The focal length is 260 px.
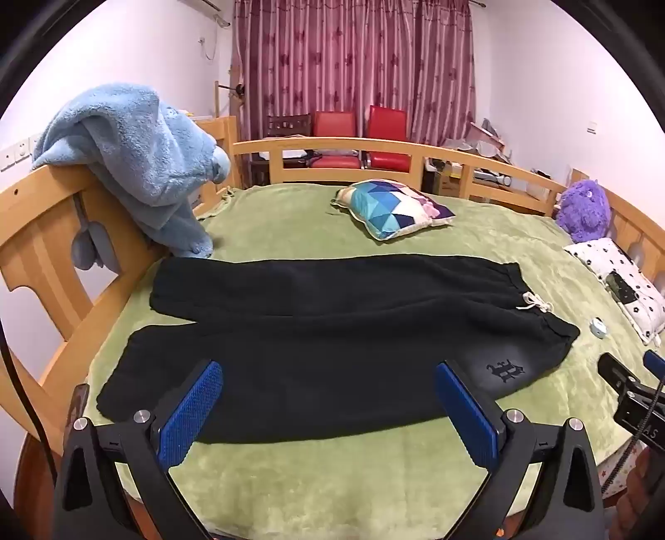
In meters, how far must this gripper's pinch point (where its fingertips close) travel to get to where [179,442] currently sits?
0.085

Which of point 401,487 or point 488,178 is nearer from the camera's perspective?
point 401,487

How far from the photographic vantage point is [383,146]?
100.4 cm

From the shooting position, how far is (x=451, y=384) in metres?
0.089

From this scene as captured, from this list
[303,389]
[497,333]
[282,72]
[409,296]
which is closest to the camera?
[303,389]

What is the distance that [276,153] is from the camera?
41.30 inches

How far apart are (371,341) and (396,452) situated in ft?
0.634

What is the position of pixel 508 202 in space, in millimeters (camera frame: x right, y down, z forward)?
(1001, -482, 1108)

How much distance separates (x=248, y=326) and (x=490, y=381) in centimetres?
43.9

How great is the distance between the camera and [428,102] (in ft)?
6.054

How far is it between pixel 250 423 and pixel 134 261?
1.783 feet

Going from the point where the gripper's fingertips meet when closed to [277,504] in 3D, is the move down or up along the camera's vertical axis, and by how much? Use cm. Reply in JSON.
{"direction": "down", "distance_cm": 22.2}

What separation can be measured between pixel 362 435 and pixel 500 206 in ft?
4.432

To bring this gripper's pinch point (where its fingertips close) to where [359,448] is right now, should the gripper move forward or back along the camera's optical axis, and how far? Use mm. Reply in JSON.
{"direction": "forward", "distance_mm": 156}

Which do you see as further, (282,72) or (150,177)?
(282,72)

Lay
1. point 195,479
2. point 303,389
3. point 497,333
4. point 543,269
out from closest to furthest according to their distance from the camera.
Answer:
point 195,479 < point 303,389 < point 497,333 < point 543,269

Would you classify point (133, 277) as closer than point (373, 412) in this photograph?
No

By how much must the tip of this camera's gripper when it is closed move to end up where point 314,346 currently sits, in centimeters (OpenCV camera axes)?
(-2.3, 6.0, 29.2)

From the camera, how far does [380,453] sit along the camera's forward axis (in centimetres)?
27.9

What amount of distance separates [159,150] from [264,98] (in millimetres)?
2156

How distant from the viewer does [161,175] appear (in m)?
0.401

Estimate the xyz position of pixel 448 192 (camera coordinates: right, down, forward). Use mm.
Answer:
(941, -757, 1750)

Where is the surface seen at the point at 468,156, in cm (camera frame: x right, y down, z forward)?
(67.6, -63.9, 97.7)

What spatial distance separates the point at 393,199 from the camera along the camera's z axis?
30.40 inches

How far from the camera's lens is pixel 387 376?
37.3 cm

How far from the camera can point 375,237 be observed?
28.36 inches

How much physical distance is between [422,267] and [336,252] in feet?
0.759
